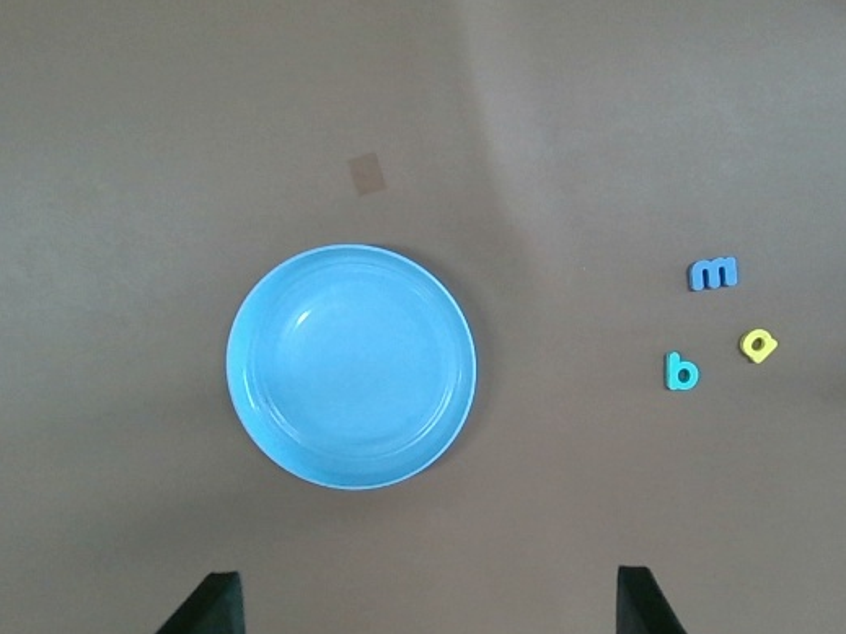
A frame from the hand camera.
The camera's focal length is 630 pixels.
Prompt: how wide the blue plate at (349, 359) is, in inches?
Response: 7.7 inches.

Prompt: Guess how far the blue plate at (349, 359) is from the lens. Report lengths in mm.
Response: 518 millimeters.

